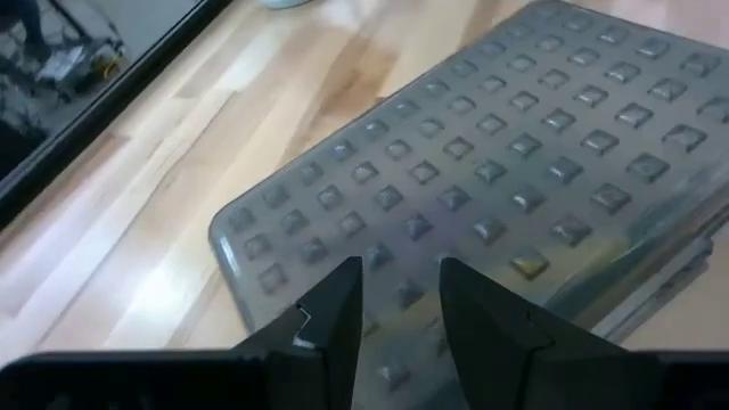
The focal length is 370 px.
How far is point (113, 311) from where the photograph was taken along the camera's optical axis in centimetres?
22.2

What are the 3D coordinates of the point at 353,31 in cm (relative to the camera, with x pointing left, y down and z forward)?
(1.3, -16.2, 33.5)

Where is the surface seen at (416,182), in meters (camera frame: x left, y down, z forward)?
(-0.018, -0.009, 0.135)

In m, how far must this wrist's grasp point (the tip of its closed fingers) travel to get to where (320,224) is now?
0.040

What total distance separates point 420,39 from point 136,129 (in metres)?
0.271

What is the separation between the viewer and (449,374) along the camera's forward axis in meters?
0.096

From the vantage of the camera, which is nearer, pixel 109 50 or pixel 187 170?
pixel 187 170

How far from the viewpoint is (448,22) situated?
30.2 cm

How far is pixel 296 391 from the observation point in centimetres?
4.3

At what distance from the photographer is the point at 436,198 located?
12.8 cm

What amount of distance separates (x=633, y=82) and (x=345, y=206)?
115mm

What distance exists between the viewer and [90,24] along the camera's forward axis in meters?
2.667

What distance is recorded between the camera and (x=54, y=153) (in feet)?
1.073

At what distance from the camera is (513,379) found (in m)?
0.063

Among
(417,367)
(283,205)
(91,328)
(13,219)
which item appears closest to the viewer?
(417,367)

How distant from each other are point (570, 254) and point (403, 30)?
268 millimetres

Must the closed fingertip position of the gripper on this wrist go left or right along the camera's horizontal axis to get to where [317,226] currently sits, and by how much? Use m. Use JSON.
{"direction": "left", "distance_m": 0.029}

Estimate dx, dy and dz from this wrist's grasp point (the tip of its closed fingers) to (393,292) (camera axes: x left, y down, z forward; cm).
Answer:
(0.2, 0.7, 0.4)

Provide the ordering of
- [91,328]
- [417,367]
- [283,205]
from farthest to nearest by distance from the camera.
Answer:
[91,328] > [283,205] > [417,367]

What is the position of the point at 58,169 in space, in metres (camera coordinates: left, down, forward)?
(0.280, -0.036, 0.330)

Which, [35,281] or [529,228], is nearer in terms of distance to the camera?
[529,228]

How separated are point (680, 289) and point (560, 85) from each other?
92 mm

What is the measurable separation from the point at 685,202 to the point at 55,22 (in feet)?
11.586

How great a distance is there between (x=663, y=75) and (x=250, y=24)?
0.392 metres

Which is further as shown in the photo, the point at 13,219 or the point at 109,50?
the point at 109,50

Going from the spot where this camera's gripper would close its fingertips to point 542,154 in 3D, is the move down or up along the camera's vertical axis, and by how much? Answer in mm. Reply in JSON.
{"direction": "up", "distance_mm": 38}

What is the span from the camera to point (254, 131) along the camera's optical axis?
288 millimetres
